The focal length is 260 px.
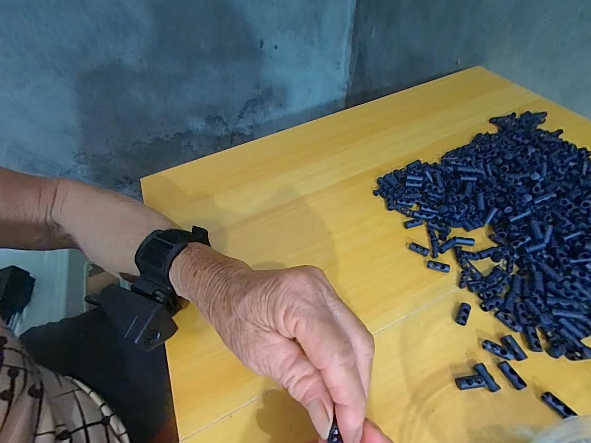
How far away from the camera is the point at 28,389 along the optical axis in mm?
189

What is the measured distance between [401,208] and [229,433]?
0.256 metres

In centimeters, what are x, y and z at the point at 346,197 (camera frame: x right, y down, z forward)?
(6.0, -2.8, 30.5)

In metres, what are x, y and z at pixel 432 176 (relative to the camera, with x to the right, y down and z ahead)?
(0.158, -0.052, 0.297)

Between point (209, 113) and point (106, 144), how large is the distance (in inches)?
11.89

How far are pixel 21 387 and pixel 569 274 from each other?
1.460 ft

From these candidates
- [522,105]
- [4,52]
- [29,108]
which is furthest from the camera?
[29,108]

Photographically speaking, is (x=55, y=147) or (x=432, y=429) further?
(x=55, y=147)

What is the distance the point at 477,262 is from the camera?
243 mm

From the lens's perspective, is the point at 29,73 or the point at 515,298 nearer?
the point at 515,298

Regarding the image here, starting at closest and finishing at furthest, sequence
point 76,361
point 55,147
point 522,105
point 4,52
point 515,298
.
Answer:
point 515,298, point 76,361, point 522,105, point 4,52, point 55,147

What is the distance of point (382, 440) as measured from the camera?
12.6 cm

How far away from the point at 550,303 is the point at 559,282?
22 millimetres

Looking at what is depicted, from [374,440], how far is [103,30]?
84.7 centimetres

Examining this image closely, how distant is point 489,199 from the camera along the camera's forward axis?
269 millimetres

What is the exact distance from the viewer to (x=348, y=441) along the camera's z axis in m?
0.123

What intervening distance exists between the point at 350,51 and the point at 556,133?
1.967 feet

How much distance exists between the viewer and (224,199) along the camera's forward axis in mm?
317

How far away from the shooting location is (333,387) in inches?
4.99

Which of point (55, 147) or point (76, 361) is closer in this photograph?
point (76, 361)

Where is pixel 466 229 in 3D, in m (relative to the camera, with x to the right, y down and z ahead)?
(0.178, 0.008, 0.268)

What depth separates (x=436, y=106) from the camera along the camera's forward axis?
0.401 metres

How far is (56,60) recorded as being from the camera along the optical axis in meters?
0.575
